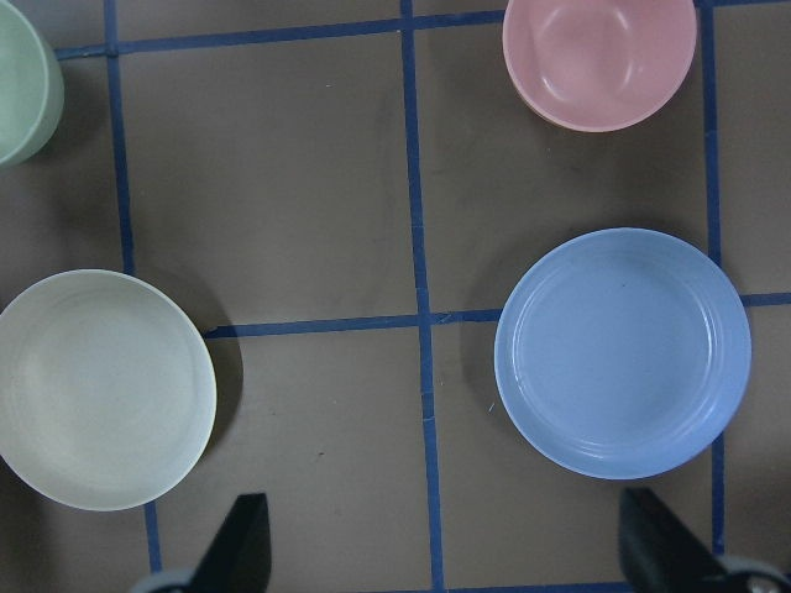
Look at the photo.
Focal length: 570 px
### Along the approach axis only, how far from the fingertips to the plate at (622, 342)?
31.4 centimetres

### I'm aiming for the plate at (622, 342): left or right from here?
right

